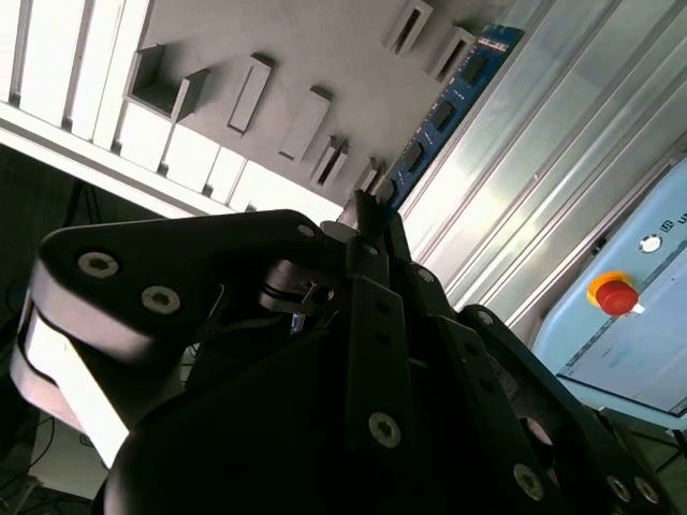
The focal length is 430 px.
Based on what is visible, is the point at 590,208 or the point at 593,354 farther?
the point at 593,354

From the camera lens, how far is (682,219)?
0.329m

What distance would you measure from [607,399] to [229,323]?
46.8cm

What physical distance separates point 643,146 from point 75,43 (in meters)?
0.441

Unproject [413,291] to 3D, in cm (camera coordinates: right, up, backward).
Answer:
(2.0, -1.0, -11.8)

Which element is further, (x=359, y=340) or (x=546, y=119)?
(x=546, y=119)

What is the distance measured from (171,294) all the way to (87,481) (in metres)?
2.250

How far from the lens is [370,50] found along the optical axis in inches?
11.81

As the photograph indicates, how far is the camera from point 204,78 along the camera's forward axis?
310 mm

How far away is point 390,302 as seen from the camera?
3.81 inches

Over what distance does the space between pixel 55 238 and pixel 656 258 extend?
41.5 centimetres

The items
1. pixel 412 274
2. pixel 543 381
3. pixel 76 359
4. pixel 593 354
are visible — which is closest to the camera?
pixel 76 359

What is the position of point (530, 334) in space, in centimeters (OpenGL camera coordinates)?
(19.4, -8.1, -43.5)

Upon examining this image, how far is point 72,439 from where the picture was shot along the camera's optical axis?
5.548 ft

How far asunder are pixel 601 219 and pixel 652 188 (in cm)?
4.5

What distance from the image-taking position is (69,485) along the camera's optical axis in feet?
5.977

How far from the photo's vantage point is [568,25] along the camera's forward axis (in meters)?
0.293

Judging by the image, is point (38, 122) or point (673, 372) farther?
point (673, 372)

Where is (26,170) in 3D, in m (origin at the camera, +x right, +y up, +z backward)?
(-0.928, 0.250, -1.234)

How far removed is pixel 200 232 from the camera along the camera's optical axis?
0.092m

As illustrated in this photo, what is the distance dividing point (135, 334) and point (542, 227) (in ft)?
1.232

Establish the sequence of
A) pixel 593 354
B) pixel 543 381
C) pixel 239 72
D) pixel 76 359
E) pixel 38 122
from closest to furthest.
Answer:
1. pixel 76 359
2. pixel 543 381
3. pixel 239 72
4. pixel 38 122
5. pixel 593 354

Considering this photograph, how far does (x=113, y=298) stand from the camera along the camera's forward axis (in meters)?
0.068
